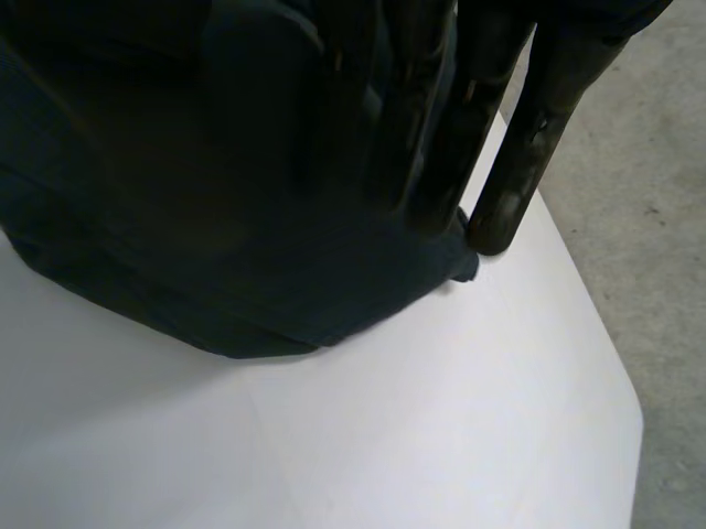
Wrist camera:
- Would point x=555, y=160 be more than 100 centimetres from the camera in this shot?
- No.
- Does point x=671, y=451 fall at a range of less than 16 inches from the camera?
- No.
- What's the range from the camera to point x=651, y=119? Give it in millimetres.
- Maybe 510 millimetres.
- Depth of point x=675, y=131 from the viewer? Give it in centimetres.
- It's 49.8 centimetres away.
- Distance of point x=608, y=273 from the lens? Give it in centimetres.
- It's about 56.7 centimetres away.
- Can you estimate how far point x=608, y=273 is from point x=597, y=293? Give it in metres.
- 0.031 metres or so.
